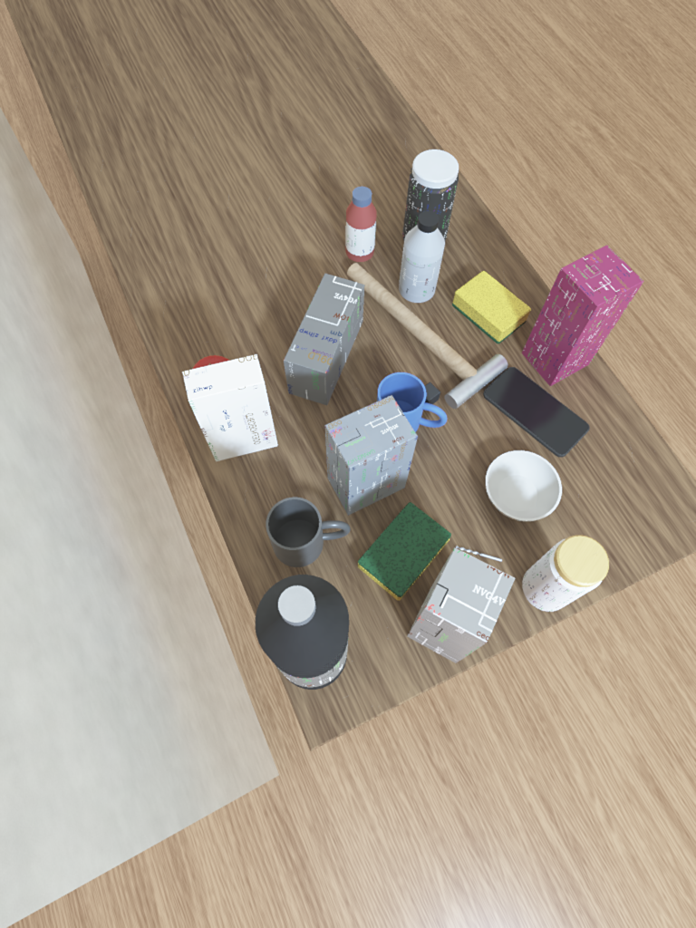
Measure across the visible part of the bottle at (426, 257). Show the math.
Real span ≈ 5.9 cm
Endpoints: (402, 254), (441, 259)
Apparent span = √((441 − 402)² + (259 − 254)²) = 39 px
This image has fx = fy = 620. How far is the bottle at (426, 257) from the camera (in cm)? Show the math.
Depth = focal length × real span ÷ apparent span = 620 × 5.9 ÷ 39 = 93.8 cm
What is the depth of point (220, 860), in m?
1.410
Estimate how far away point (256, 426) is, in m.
0.836
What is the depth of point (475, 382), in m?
0.924
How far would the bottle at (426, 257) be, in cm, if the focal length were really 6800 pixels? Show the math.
Depth = focal length × real span ÷ apparent span = 6800 × 5.9 ÷ 39 = 1028.7 cm
